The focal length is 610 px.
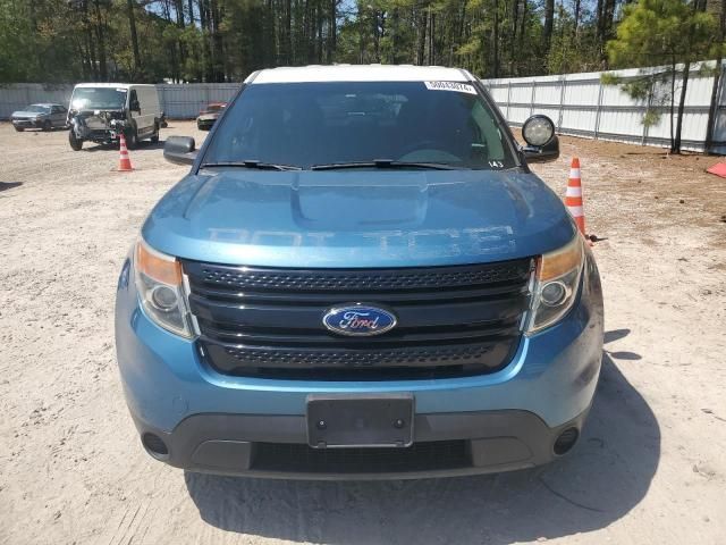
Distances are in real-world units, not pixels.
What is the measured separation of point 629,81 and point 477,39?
123 ft

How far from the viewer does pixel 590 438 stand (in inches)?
120

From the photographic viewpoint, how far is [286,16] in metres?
61.4

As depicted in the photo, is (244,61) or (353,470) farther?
(244,61)

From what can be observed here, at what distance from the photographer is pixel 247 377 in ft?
7.10

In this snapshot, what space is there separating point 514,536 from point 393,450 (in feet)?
2.13

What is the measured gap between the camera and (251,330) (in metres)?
2.16

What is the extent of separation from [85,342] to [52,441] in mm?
1310

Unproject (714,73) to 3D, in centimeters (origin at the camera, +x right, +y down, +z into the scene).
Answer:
(841, -477, 1470)

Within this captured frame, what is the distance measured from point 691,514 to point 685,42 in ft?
50.1

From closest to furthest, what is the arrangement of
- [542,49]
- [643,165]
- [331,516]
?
[331,516]
[643,165]
[542,49]

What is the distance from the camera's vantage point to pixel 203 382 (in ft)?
7.04

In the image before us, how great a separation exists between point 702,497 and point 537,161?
209 cm

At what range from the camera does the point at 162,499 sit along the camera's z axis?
8.73ft

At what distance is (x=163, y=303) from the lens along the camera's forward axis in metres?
2.25

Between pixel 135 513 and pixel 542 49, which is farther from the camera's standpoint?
pixel 542 49

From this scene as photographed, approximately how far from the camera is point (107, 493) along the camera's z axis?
8.84 ft

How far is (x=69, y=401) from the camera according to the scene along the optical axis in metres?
3.49

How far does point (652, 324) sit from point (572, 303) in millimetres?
2632

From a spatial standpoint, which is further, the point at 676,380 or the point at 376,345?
the point at 676,380

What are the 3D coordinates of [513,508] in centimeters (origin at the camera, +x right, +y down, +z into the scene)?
(63, 98, 256)

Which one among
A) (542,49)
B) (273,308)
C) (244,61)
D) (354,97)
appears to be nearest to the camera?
(273,308)

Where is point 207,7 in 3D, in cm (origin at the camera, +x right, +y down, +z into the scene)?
(-1368, -2322, 5381)
